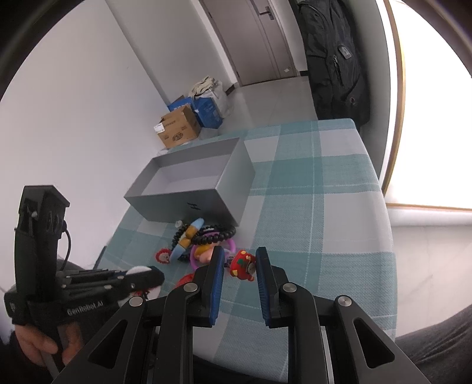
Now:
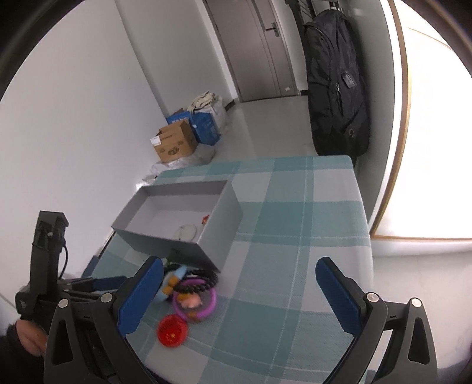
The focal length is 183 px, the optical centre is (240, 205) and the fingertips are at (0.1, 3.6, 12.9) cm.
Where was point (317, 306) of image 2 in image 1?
[338, 248]
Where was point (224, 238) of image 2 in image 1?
[240, 192]
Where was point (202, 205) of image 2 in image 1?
[215, 168]
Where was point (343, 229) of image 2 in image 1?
[353, 178]
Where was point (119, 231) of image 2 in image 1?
[134, 198]
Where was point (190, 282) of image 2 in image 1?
[208, 234]
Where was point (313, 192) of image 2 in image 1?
[320, 149]
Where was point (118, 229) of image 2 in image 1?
[133, 197]
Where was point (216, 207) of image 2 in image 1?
[231, 158]
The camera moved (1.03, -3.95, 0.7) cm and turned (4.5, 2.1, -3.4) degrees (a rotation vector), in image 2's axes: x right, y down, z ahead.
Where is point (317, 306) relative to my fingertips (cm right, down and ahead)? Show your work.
Same point in image 1: (338, 248)
Lens distortion: too large to triangulate
Depth ≈ 14.5 cm
Right of the camera ≈ 7.4 cm
Down from the camera ≈ 9.7 cm
From the fingertips = (right, down, depth) - fingertips = (7.4, 9.7, 14.5) - (0.1, 3.6, 12.9) = (7.3, 6.1, 1.6) cm
Between the fingers? no
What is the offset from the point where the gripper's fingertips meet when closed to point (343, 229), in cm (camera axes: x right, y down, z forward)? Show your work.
Same point in image 1: (353, 178)
Lens distortion: too large to triangulate
Depth ≈ 19.3 cm
Right of the camera ≈ 12.4 cm
Down from the camera ≈ 2.9 cm
From the fingertips = (right, down, depth) - fingertips = (12.4, 2.9, 19.3) - (0.1, 3.6, 12.9) = (12.3, -0.7, 6.4) cm
Between the fingers? no
